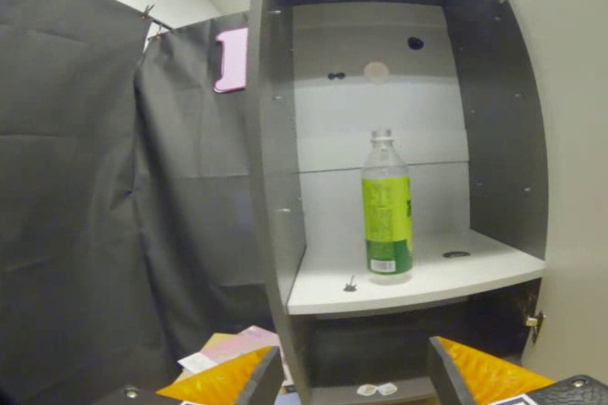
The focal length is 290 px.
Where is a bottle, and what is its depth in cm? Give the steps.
Position in the image: (384, 170)
Edges: (364, 207), (409, 205)
Span in the image = √((409 − 364)² + (207 − 205)²) = 45 px
Physical span ≈ 5.8 cm
Depth = focal length × physical span ÷ span in the image = 290 × 5.8 ÷ 45 = 37.4 cm
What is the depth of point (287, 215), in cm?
42.4
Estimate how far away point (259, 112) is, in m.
0.295
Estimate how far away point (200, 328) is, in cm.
92.3
